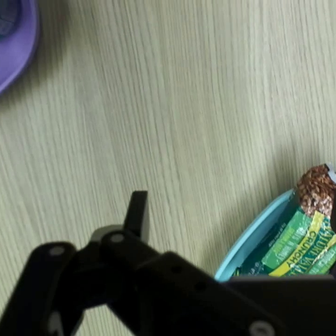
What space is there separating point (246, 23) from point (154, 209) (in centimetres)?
17.7

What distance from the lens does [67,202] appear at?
0.32 metres

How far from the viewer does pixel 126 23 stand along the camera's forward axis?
0.28 meters

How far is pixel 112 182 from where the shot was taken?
31.3 cm

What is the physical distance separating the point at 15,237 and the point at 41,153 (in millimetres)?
89

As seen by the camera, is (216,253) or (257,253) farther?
(216,253)

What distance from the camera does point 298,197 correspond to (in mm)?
272

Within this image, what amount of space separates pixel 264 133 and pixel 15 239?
254mm

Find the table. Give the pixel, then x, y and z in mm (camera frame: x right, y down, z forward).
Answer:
(178,107), at (9, -52, 292)

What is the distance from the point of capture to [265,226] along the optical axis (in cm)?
29.1

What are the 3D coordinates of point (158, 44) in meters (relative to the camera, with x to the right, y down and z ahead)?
(-0.008, -0.101, 0.281)

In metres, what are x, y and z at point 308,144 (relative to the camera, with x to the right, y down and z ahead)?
(0.121, -0.020, 0.292)

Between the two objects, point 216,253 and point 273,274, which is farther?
point 216,253

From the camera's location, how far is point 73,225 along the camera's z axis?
0.33m

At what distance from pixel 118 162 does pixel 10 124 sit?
0.10 m

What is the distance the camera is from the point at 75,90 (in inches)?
11.61

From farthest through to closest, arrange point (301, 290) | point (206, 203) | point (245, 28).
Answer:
point (206, 203), point (245, 28), point (301, 290)

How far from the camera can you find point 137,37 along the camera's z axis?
11.03 inches
